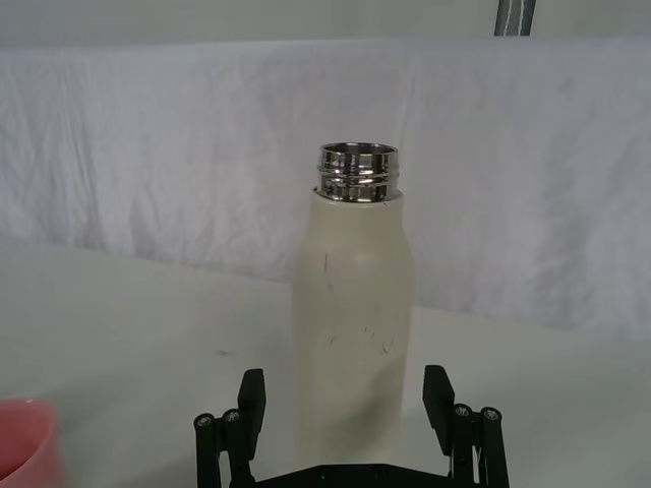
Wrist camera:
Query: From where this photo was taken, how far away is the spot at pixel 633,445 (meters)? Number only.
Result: 0.309
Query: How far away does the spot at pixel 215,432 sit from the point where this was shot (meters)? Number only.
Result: 0.144
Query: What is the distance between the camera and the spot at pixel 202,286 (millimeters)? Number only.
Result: 540
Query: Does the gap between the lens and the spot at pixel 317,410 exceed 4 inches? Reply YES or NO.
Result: YES
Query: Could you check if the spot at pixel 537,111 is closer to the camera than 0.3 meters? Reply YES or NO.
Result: NO
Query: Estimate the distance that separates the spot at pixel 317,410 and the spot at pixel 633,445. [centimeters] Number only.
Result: 26.1
